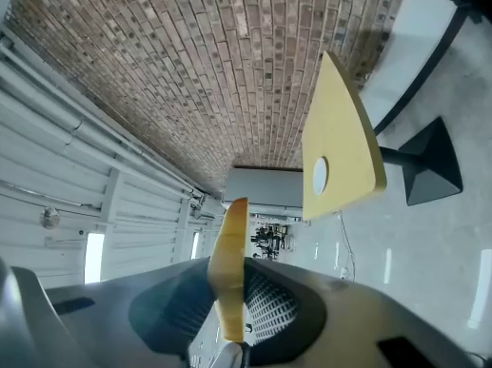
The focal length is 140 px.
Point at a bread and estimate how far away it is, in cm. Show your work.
Pixel: (228, 256)
Edges: (207, 269), (244, 270)
Size in the image = sqrt((244 - 207)**2 + (270 - 269)**2) = 37 px
Actual size ~ 2.6 cm
Distance from the camera = focal length * actual size / size in the image = 140 * 2.6 / 37 = 9.8 cm
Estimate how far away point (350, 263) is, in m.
1.164
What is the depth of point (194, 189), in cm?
338.7
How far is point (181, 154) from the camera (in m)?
2.031
